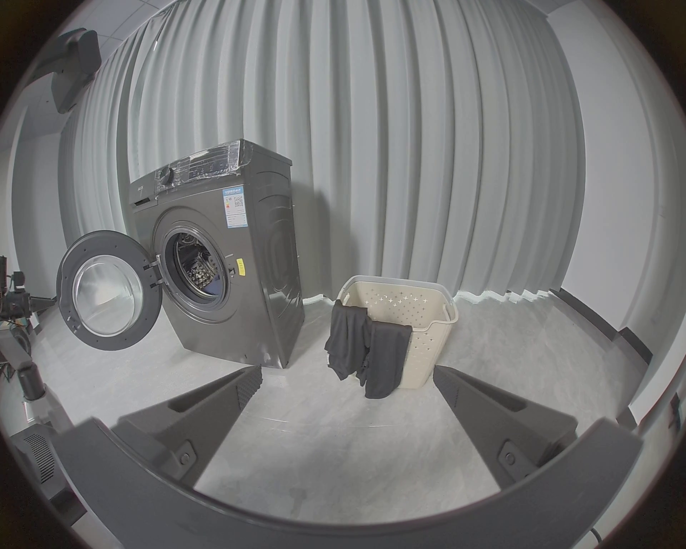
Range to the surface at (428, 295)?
It's 27.8 inches away.
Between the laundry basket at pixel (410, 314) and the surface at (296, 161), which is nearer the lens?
Looks like the laundry basket at pixel (410, 314).
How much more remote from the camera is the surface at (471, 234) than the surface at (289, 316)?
By about 8.8 inches.
